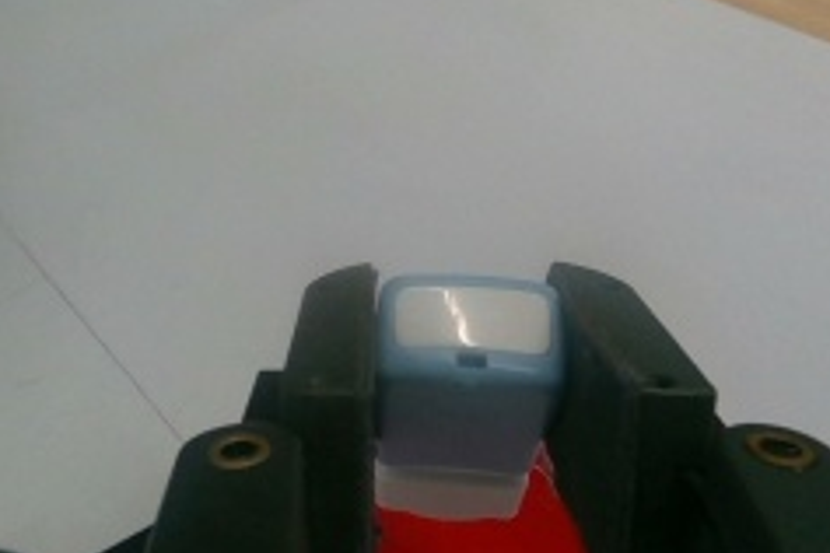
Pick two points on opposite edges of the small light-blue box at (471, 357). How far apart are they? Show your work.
Real size ≈ 2.5 cm
Endpoints: (471, 278), (471, 470)
Size in the image = 470 − 278 = 192 px
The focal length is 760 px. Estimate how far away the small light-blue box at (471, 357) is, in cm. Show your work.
Distance = focal length × real size / size in the image = 760 × 2.5 / 192 = 9.9 cm
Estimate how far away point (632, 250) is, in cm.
24.0
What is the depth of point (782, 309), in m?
0.221
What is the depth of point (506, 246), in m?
0.242
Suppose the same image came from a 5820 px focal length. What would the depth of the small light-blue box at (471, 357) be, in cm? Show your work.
Distance = focal length × real size / size in the image = 5820 × 2.5 / 192 = 75.8 cm
